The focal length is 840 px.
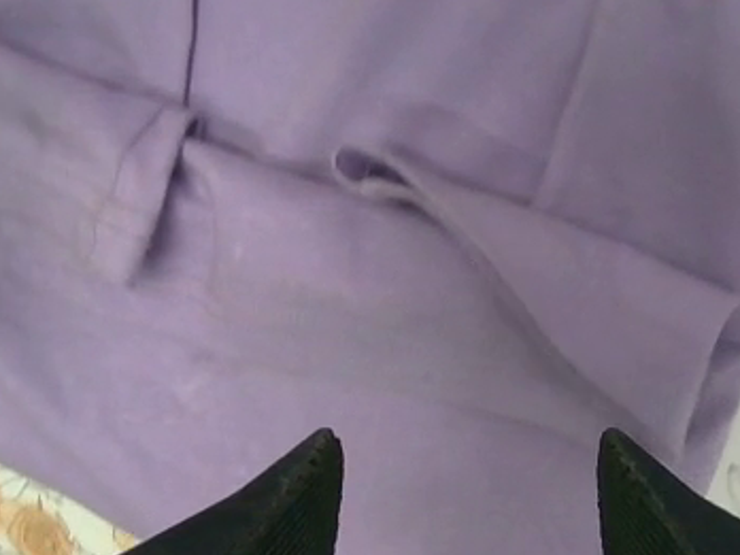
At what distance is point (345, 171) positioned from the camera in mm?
233

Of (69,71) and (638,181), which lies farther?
(69,71)

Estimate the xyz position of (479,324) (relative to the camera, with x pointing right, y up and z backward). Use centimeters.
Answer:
(2.9, -1.2, -21.9)

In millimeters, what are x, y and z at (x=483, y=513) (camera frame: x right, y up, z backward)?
(32, -67, -233)

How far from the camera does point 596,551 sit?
0.697ft

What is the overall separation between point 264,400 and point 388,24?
0.385ft

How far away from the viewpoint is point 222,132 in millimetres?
253

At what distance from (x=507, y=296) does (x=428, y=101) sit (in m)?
0.06

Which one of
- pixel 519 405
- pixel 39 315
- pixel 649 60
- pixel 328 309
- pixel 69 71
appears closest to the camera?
pixel 649 60

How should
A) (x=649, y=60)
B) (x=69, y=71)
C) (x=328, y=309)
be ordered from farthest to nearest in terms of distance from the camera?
(x=69, y=71) > (x=328, y=309) > (x=649, y=60)

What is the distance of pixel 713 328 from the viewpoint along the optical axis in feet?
0.59

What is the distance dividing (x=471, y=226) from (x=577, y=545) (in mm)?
90

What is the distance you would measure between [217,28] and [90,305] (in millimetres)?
101

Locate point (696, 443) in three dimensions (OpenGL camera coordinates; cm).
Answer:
(8.0, -4.0, -19.4)

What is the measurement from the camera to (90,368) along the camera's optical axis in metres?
0.29

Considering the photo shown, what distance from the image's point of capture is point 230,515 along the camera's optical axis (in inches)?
4.05

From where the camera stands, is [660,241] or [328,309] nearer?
[660,241]

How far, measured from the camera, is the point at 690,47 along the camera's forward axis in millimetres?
191

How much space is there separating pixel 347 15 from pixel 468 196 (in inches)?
2.36

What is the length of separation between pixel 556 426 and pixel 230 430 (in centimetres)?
11.0

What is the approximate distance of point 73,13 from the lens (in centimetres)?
26.6

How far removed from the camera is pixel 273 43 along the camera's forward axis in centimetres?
23.9

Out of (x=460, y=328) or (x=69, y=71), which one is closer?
(x=460, y=328)
